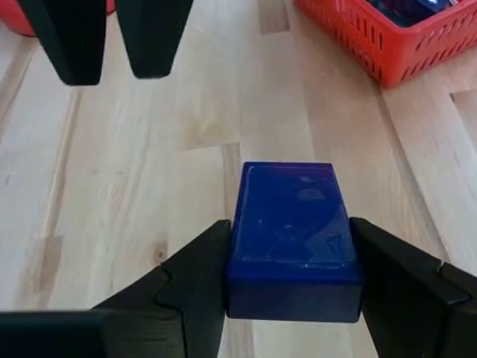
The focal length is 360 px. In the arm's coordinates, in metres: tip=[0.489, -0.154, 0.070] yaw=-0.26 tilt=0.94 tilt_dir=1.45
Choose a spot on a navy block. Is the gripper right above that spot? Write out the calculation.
Navy block: pixel (293, 237)
Going straight down, the gripper lands at: (297, 238)
Error right in the image: about 0.001 m
Error up in the image: about -0.006 m
Image right, in the arm's axes = (cos(yaw), sin(yaw)) = (cos(-0.26), sin(-0.26)) = (0.966, -0.257)
Image up, in the arm's axes = (-sin(yaw), cos(yaw)) = (0.257, 0.966)
Move = error right * image right + error up * image up = 0.001 * (0.966, -0.257) + (-0.006) * (0.257, 0.966) = (-0.001, -0.006) m
Goal = tip + move = (0.489, -0.154) + (-0.001, -0.006) = (0.488, -0.160) m
Length of the move = sqrt((-0.001)^2 + (-0.006)^2) = 0.006 m
Lined up (within 0.02 m)? 0.006 < 0.02, so yes
